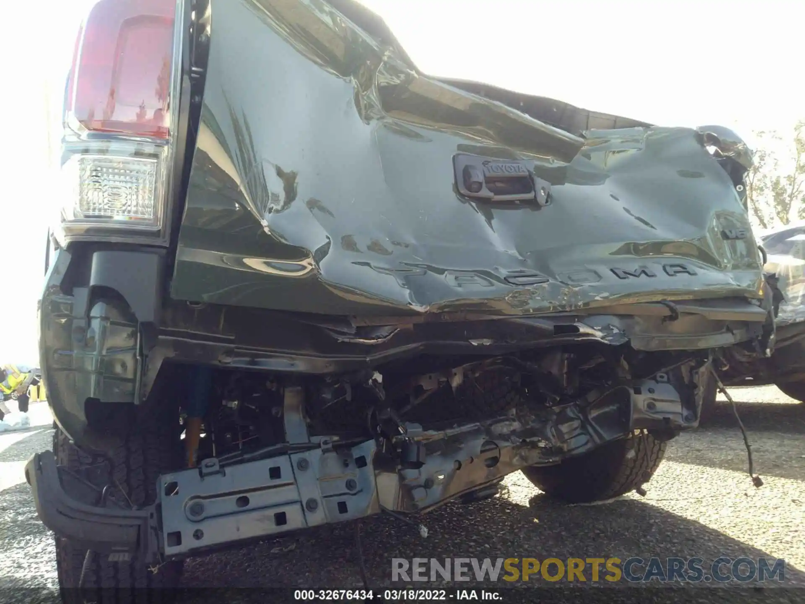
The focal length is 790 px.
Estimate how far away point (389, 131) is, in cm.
166.7
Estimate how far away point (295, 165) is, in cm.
148.9
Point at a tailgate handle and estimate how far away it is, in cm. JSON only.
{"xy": [498, 180], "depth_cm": 177.0}
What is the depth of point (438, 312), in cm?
155.1
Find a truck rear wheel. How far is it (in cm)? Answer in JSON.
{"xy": [602, 469], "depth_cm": 242.0}
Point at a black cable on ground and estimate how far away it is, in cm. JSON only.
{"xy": [741, 424], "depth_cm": 203.5}
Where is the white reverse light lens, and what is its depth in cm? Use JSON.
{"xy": [113, 190], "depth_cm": 141.4}
